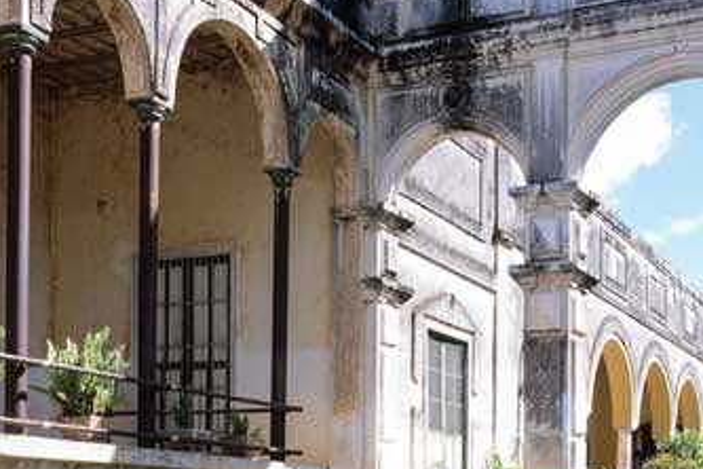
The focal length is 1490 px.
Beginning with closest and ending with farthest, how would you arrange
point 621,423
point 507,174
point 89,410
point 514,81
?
1. point 89,410
2. point 514,81
3. point 507,174
4. point 621,423

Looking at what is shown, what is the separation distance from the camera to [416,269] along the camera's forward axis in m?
16.7

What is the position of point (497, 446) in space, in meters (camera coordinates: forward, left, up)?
(19.09, -1.86, -2.70)

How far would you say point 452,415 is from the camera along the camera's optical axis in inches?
704

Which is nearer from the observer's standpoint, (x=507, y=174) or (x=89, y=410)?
(x=89, y=410)

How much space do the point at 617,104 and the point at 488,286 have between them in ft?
17.0

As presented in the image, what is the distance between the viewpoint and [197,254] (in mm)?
16207

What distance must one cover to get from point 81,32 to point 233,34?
2103 mm

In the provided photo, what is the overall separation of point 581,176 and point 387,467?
355 centimetres

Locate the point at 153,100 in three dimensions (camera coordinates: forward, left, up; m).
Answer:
(12.17, 1.61, 1.09)

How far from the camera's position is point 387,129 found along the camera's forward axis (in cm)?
1552

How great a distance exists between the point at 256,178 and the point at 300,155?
5.16 ft

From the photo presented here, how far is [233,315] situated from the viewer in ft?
52.1

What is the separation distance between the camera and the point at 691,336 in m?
30.2

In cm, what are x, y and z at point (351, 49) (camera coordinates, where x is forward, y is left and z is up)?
(1530, 0, 190)

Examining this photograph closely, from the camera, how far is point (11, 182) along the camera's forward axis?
35.1 ft

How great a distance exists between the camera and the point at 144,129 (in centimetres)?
1233

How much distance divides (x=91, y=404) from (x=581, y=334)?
539 centimetres

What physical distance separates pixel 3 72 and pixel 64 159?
128 cm

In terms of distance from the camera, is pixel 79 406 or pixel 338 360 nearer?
pixel 79 406

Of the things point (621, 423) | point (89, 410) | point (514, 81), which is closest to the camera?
point (89, 410)

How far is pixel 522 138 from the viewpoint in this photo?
14.8 m

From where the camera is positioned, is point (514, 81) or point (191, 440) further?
point (514, 81)
